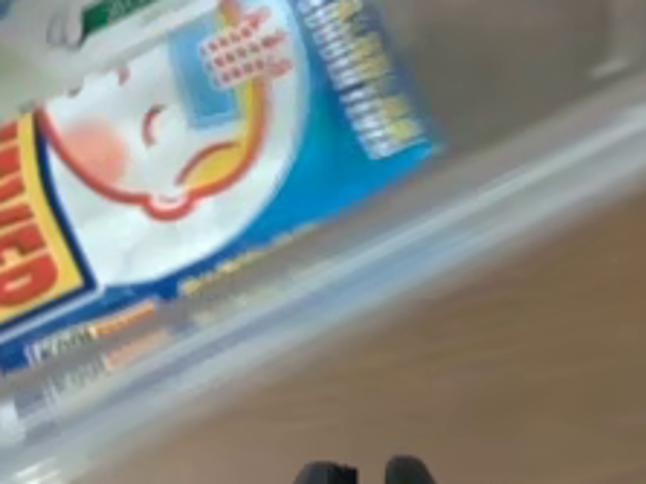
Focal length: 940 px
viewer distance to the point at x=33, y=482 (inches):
9.9
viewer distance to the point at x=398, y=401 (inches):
11.2
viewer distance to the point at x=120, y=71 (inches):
9.1
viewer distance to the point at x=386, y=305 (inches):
11.2
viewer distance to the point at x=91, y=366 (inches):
9.5
